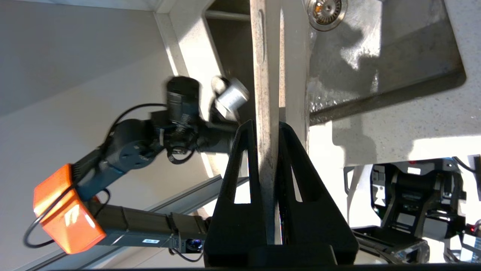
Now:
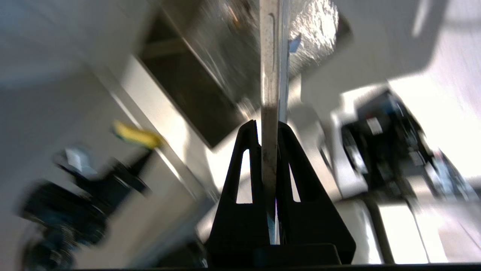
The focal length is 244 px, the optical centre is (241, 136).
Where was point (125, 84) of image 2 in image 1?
[182, 43]
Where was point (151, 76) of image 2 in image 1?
[211, 44]
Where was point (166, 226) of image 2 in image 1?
[176, 196]
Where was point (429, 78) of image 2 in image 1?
out of view
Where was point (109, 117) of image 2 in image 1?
[157, 71]
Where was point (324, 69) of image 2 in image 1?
[412, 111]
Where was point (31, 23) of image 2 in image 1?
out of view
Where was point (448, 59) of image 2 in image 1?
out of view
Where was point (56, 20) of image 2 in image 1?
out of view
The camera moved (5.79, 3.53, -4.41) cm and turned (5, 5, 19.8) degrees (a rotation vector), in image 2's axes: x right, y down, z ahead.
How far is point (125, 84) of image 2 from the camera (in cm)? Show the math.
Match in image 1: (182, 43)
Lens distortion: small
Without the rotation = (182, 43) rotated by (-5, -5, -19.8) degrees = (136, 93)
Parallax in x = 136 − 125 = 11 px
Pixels from centre = 136 − 241 = -105 px
Depth = (focal length × move right − pixels from centre × move ahead) ÷ parallax = (244 × 5.79 − (-105) × (-4.41)) ÷ 11 = (1412.76 − 463.05) ÷ 11 = 949.71 ÷ 11 = 86.3 cm
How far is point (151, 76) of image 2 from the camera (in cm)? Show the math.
Match in image 1: (211, 44)
Lens distortion: small
Without the rotation = (211, 44) rotated by (-5, -5, -19.8) degrees = (165, 85)
Parallax in x = 165 − 151 = 14 px
Pixels from centre = 165 − 241 = -76 px
Depth = (focal length × move right − pixels from centre × move ahead) ÷ parallax = (244 × 5.79 − (-76) × (-4.41)) ÷ 14 = (1412.76 − 335.16) ÷ 14 = 1077.6 ÷ 14 = 77.0 cm
